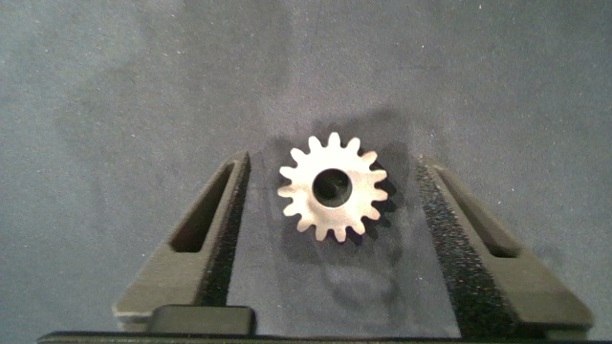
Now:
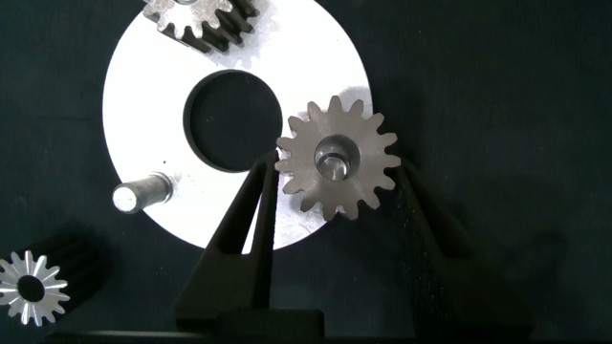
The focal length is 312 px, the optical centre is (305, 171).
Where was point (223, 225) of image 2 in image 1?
on the gripper
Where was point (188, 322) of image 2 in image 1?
on the gripper
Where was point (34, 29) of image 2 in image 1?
out of view
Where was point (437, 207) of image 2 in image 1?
on the gripper
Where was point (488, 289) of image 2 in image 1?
on the gripper
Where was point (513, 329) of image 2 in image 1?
on the gripper
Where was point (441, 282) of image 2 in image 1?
on the gripper
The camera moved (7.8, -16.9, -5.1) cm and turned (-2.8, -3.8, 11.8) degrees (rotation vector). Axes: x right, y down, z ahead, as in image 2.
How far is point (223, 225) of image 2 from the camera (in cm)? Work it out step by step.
Match in image 1: it moves with the camera, so can't triangulate
Depth by eye ≈ 8.5 cm
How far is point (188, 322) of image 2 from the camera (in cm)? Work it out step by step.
Match in image 1: it moves with the camera, so can't triangulate
Depth by eye ≈ 6.6 cm
